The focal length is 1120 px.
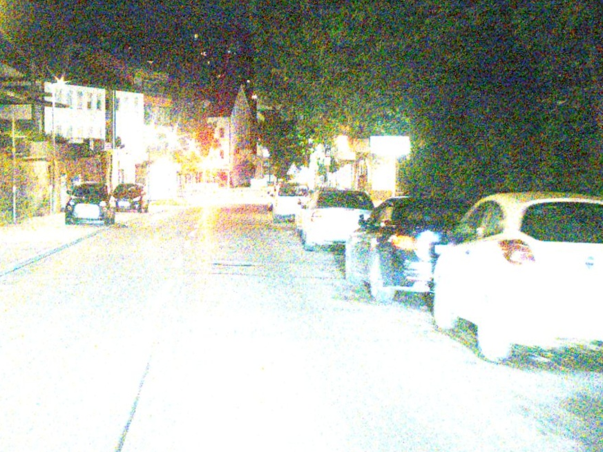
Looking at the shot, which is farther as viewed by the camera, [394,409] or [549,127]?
[549,127]

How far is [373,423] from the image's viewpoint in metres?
7.48

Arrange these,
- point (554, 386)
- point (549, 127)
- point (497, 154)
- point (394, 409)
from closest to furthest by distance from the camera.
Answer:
point (394, 409)
point (554, 386)
point (549, 127)
point (497, 154)

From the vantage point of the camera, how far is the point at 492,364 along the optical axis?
10230 mm

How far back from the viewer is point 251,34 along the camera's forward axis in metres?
43.6

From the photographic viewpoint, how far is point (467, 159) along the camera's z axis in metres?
30.1

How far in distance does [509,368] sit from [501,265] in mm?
900

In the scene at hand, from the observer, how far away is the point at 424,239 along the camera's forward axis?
1452 centimetres

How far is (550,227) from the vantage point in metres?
10.1

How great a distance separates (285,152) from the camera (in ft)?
251

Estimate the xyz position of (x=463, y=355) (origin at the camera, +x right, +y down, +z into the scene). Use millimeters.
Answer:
(1528, 1159, 10688)

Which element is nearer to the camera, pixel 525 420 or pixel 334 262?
pixel 525 420

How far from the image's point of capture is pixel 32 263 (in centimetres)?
2201

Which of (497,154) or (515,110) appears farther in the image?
(497,154)

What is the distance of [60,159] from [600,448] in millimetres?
56277

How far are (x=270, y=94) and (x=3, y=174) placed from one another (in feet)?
34.5

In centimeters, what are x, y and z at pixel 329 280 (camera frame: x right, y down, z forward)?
(46, 87, 1873)

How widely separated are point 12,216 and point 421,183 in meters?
15.0

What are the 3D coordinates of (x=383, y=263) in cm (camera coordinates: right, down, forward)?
(112, 48, 1527)

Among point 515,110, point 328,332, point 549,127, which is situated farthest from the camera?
point 515,110

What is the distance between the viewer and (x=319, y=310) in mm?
14221

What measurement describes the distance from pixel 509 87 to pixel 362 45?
3863 millimetres

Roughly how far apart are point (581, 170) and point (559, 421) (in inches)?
531
